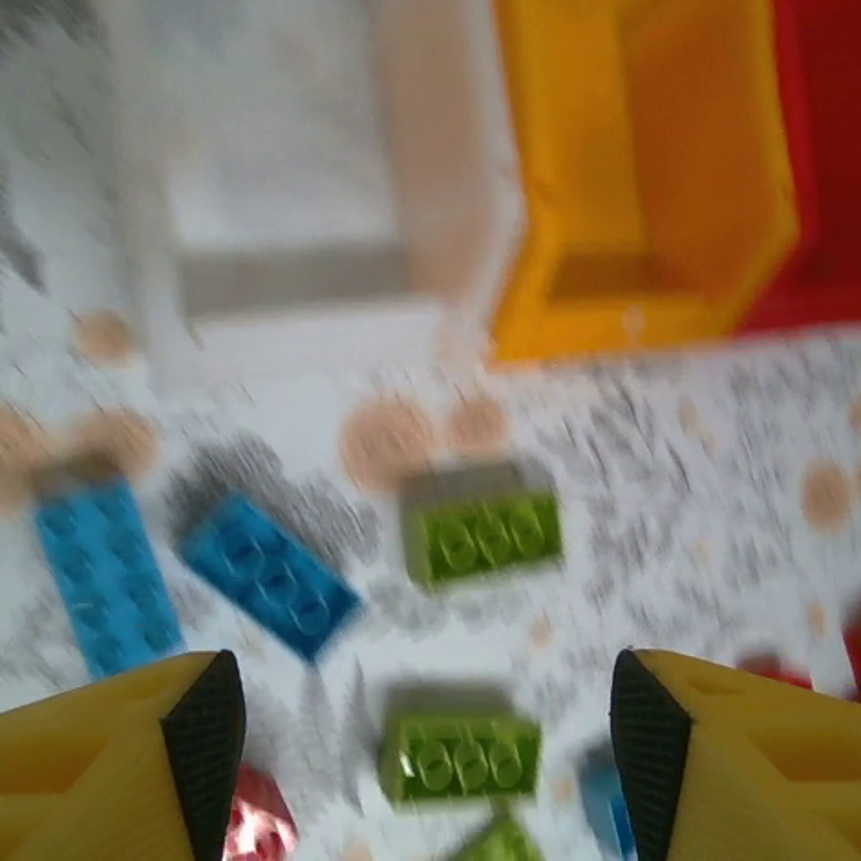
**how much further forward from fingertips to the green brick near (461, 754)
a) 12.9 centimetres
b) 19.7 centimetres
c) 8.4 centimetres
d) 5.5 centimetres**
a) 12.9 centimetres

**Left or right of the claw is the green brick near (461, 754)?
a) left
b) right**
b) right

